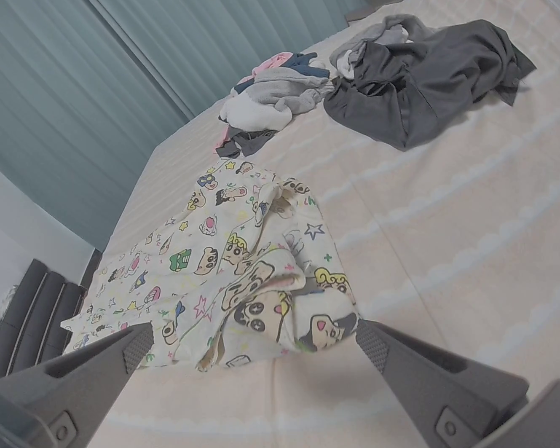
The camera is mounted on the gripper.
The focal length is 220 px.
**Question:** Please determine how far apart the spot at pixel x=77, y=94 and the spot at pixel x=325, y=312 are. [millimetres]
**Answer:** ~1863 mm

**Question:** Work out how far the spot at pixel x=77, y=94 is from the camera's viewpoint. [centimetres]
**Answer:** ~94.8 cm

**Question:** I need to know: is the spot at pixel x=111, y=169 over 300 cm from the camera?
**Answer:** no

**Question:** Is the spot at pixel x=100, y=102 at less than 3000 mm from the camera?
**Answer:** yes

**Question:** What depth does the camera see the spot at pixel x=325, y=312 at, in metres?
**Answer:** ~0.166 m

